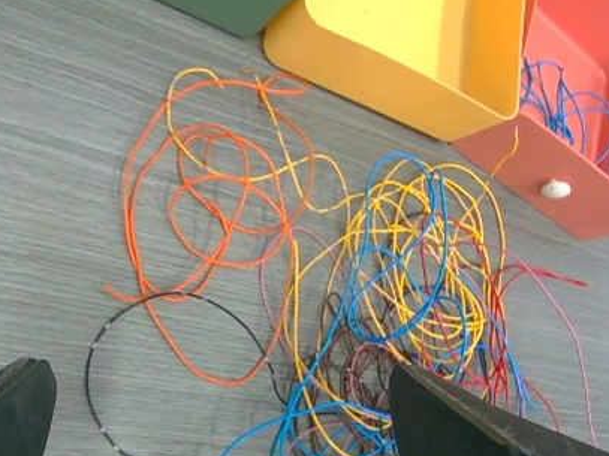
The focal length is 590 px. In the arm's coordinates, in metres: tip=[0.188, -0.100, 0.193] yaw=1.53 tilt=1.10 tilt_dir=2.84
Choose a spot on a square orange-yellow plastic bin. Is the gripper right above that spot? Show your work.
Square orange-yellow plastic bin: at (406, 29)
Spot straight below the gripper: (62, 392)
Offset right in the image ≈ 0.247 m
Offset up in the image ≈ 0.283 m
Image right, in the arm's axes = (cos(yaw), sin(yaw)) = (cos(1.53), sin(1.53)) = (0.041, 0.999)
Image up, in the arm's axes = (-sin(yaw), cos(yaw)) = (-0.999, 0.041)
Move = offset right · image right + offset up · image up = 0.247 · (0.041, 0.999) + 0.283 · (-0.999, 0.041) = (-0.273, 0.258) m
New position = tip + move = (0.188, -0.100) + (-0.273, 0.258) = (-0.085, 0.158) m
Length of the move = √((-0.273)² + 0.258²) = 0.376 m
Lined up (within 0.02 m)? 0.376 ≥ 0.02, so no
